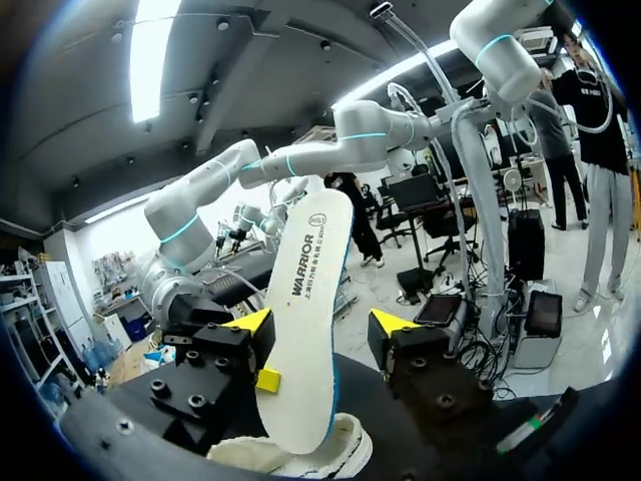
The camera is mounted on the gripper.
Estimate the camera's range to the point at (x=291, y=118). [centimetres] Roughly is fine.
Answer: Around 463 cm
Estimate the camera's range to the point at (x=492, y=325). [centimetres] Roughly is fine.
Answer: Around 71 cm
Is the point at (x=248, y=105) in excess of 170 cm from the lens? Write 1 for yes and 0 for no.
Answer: 1
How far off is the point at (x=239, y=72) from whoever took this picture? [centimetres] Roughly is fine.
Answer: Around 198 cm
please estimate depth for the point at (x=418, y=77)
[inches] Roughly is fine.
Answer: Around 127 in
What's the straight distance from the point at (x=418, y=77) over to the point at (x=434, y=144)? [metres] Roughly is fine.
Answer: Around 4.12 m
